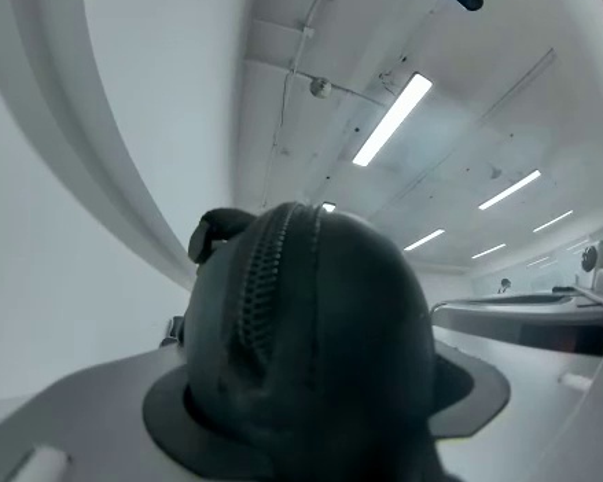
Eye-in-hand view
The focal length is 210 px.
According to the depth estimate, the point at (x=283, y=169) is ten feet from the camera.
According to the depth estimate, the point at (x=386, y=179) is ten feet from the camera.
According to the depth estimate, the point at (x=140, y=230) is three feet from the camera.
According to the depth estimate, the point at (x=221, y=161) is six feet from the camera.
